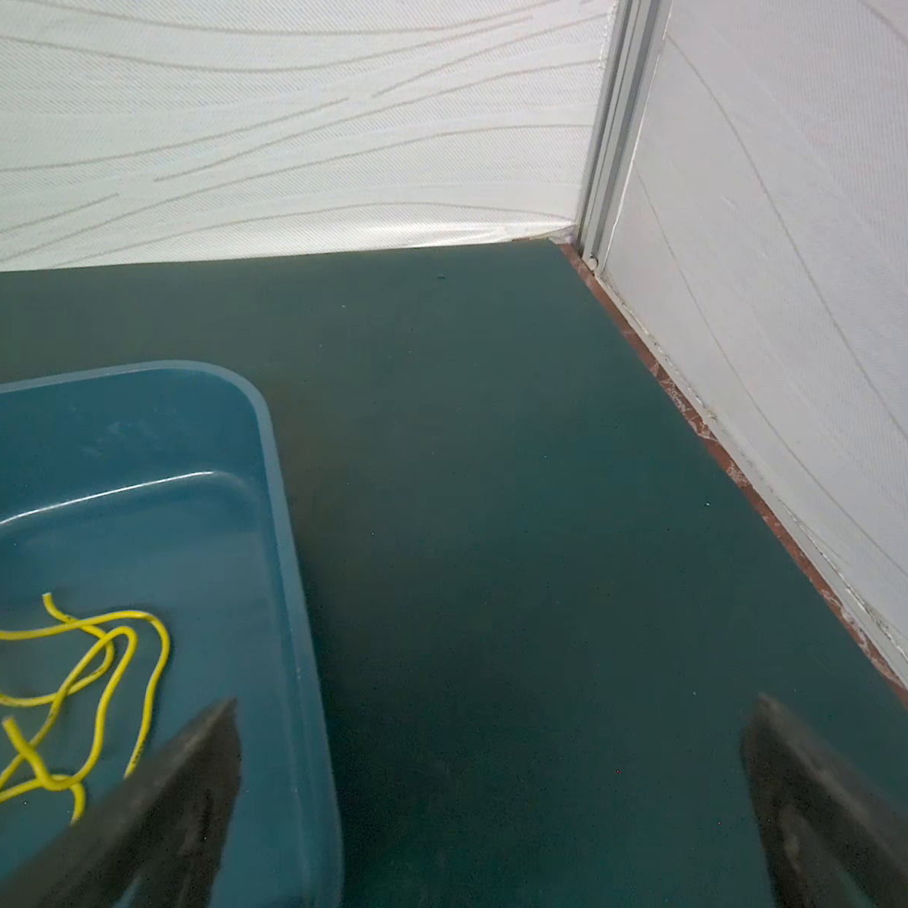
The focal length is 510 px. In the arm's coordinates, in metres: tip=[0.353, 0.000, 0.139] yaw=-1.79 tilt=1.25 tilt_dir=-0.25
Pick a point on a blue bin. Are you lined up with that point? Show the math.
Blue bin: pixel (97, 486)
Going straight down, the gripper lands at: (454, 849)
Error right in the image ~ -0.182 m
Error up in the image ~ 0.134 m
Image right, in the arm's axes = (cos(yaw), sin(yaw)) = (cos(-1.79), sin(-1.79)) = (-0.217, -0.976)
Image up, in the arm's axes = (-sin(yaw), cos(yaw)) = (0.976, -0.217)
Move = error right * image right + error up * image up = -0.182 * (-0.217, -0.976) + 0.134 * (0.976, -0.217) = (0.170, 0.149) m
Goal = tip + move = (0.353, 0.000) + (0.170, 0.149) = (0.523, 0.149) m
Length of the move = sqrt(0.170**2 + 0.149**2) = 0.226 m
Lined up (within 0.02 m)? 0.226 >= 0.02, so no
